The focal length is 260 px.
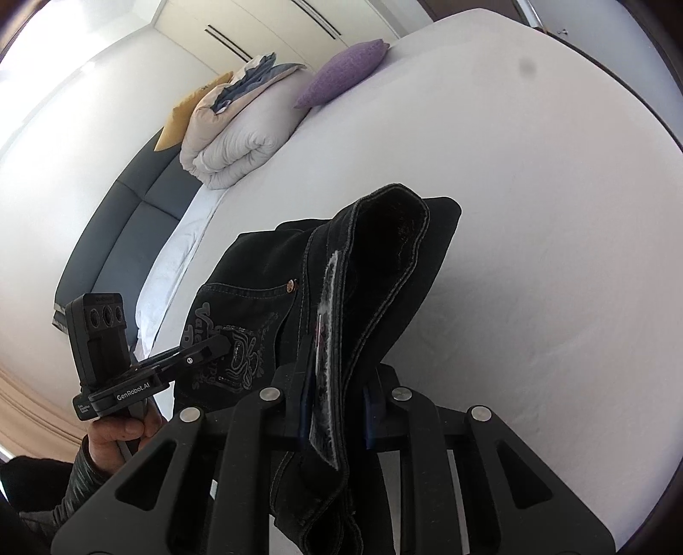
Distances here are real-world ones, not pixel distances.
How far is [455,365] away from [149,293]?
136.9cm

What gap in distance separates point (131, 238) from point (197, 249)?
683 millimetres

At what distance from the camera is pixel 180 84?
1648mm

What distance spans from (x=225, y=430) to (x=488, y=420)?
82 millimetres

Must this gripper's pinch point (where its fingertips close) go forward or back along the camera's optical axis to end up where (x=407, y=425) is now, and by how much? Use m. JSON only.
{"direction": "back", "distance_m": 0.063}

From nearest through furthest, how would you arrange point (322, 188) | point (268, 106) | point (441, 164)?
point (441, 164) < point (322, 188) < point (268, 106)

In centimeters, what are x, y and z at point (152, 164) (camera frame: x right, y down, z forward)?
(-129.6, -76.1, 141.7)

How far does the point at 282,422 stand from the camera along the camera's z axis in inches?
2.74

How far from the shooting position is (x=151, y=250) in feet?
4.501

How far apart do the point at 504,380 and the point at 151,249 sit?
5.876 ft

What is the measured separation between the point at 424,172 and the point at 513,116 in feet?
0.517

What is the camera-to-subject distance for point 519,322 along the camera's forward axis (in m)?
0.158

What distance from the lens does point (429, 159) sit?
323 mm

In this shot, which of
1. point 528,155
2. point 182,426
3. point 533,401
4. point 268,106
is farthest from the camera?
point 268,106

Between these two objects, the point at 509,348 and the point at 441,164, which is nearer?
the point at 509,348

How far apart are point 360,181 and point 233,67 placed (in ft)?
8.494

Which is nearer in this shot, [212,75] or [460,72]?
[460,72]

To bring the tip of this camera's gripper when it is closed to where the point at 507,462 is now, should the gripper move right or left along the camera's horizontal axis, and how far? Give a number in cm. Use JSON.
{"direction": "right", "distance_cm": 5.0}

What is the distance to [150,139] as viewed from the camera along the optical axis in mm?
1413

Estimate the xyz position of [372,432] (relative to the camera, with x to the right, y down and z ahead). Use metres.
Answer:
(0.011, 0.048, 0.067)

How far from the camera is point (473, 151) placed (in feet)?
0.891

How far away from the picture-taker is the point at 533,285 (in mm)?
161

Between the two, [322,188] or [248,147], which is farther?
[248,147]

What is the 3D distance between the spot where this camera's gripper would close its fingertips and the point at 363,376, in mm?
41

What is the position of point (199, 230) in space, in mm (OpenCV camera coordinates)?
(-700, -213, 1220)

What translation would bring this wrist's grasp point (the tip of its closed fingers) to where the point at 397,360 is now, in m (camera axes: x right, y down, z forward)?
(0.051, 0.039, 0.083)

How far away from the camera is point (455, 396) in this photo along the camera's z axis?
0.164 meters
